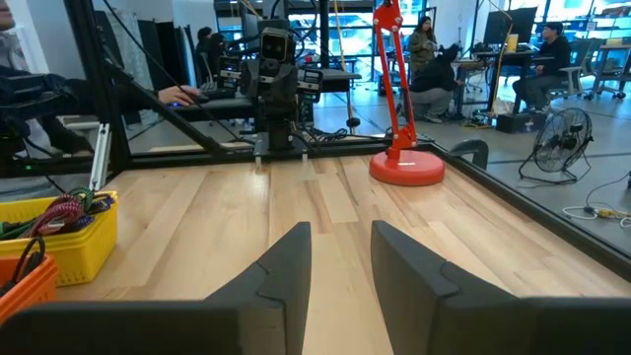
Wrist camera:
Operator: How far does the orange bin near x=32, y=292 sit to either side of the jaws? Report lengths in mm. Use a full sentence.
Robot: With respect to the gripper tips, the lateral displacement of the orange bin is 249mm left.
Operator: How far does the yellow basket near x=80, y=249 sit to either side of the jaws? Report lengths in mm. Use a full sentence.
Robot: With respect to the gripper tips, the lateral displacement of the yellow basket is 259mm left.
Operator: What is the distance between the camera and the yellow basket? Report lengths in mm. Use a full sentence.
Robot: From the viewpoint of this photo, the yellow basket is 337mm away.
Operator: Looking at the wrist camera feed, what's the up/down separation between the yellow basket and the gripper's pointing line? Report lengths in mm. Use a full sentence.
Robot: In the wrist camera image, the vertical offset of the yellow basket from the gripper's pointing line is 133mm down.
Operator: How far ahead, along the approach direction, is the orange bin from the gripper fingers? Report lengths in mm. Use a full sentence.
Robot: Only counting the approach direction, the orange bin is forward of the fingertip plane by 121mm.
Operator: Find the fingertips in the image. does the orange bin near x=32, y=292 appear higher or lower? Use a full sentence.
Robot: In the image, the orange bin near x=32, y=292 appears lower than the fingertips.
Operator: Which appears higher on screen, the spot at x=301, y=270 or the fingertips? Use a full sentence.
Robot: The fingertips are higher in the 2D image.
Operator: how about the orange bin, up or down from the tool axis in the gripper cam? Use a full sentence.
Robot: For the jaws to point directly at the orange bin, the camera frame direction is down.
